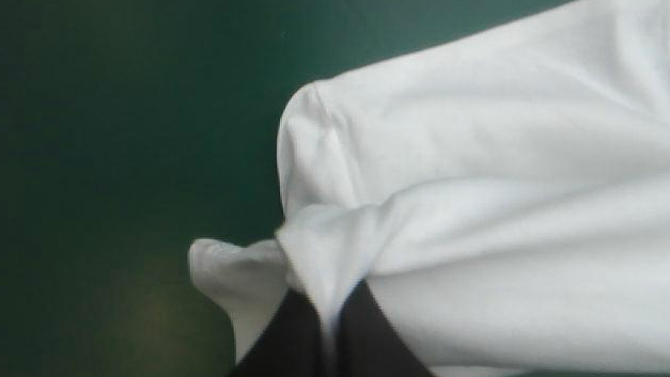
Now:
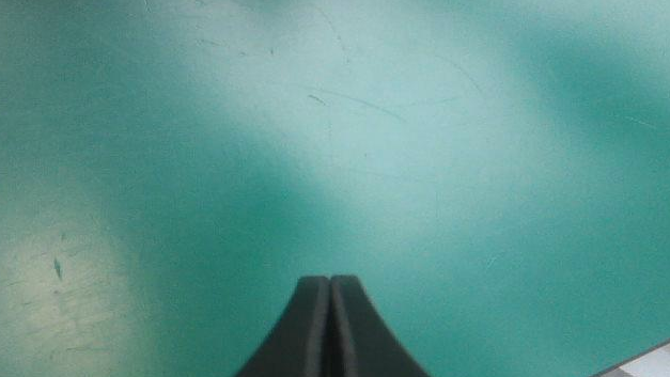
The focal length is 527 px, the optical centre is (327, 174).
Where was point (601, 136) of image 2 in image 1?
out of view
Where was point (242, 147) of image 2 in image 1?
out of view
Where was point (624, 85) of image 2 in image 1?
out of view
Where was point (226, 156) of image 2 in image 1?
out of view
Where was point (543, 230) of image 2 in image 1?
out of view
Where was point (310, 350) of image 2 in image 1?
on the gripper
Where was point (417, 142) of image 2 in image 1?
out of view
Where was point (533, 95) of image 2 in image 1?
out of view
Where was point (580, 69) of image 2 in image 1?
out of view
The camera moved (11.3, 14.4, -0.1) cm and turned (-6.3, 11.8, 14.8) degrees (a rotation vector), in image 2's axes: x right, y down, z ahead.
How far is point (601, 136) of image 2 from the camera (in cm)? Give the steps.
Same point in image 1: out of view, so can't triangulate
Depth: about 27.3 cm
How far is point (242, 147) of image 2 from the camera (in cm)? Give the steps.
Same point in image 1: out of view, so can't triangulate
Depth: about 26.3 cm
